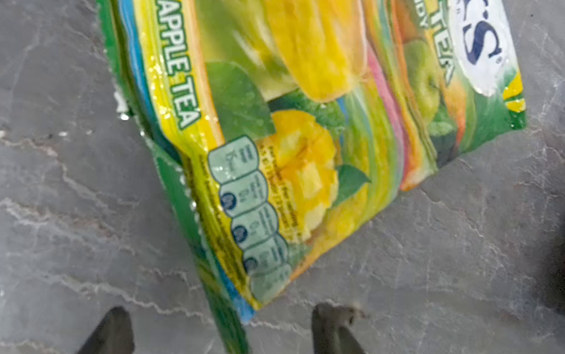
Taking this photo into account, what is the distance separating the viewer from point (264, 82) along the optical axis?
0.305 feet

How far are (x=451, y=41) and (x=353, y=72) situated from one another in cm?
4.7

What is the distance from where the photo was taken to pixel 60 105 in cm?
9.4

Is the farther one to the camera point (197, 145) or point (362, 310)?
point (362, 310)

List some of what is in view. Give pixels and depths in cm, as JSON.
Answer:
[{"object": "shiny green packet", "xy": [296, 32], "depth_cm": 9.6}]

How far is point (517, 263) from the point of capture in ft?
0.69

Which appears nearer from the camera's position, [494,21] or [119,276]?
[119,276]

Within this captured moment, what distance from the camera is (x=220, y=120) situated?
3.50 inches

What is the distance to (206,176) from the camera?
90 millimetres

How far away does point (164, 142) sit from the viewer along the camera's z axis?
85 mm

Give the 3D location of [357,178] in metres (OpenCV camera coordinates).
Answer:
(0.019, -0.001, 0.112)

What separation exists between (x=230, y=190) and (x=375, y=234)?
0.09 m

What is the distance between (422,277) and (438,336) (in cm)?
2.6

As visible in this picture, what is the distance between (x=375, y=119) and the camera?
11.3 centimetres

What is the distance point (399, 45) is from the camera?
11.6 centimetres

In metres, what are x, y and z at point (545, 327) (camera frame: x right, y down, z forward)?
(0.124, 0.065, 0.227)

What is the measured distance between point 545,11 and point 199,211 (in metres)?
0.20
